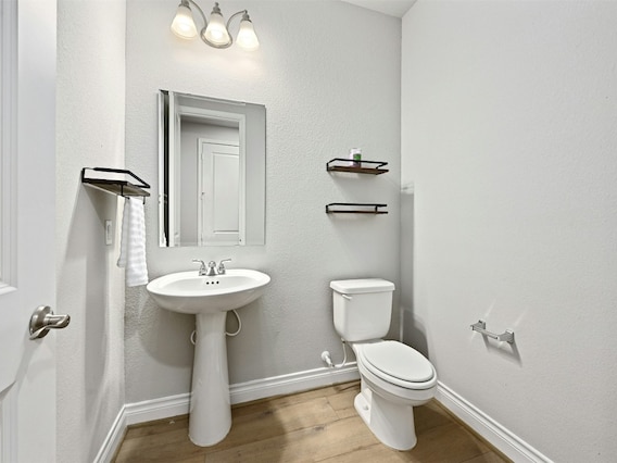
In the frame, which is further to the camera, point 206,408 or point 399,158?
point 399,158

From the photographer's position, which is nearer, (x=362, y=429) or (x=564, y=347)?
(x=564, y=347)

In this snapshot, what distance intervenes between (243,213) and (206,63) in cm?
91

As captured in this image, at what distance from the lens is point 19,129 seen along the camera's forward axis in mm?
534

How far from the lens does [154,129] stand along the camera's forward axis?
1588 mm

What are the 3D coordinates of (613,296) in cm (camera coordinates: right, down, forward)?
(108, 23, 96)

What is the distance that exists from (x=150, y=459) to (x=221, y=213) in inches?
50.4

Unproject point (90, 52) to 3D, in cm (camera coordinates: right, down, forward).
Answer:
(-86, -71, 112)

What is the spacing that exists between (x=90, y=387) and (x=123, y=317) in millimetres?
440

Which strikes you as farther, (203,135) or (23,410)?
(203,135)

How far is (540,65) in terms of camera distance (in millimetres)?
1177

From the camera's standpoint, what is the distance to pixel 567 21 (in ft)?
3.54

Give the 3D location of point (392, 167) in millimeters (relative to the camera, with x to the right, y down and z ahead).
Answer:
(638, -479, 2070)

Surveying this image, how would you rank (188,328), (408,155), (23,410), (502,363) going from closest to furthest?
(23,410) → (502,363) → (188,328) → (408,155)

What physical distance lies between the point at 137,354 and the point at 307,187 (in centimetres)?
140

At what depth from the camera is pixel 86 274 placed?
112cm

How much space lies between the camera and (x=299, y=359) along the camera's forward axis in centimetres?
186

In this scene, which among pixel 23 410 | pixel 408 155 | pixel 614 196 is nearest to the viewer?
pixel 23 410

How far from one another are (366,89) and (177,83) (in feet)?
4.08

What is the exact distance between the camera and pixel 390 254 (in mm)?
2065

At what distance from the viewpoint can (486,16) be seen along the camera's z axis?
4.63 feet

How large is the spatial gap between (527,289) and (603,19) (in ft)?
3.50

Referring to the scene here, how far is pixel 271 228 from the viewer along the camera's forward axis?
1785 millimetres
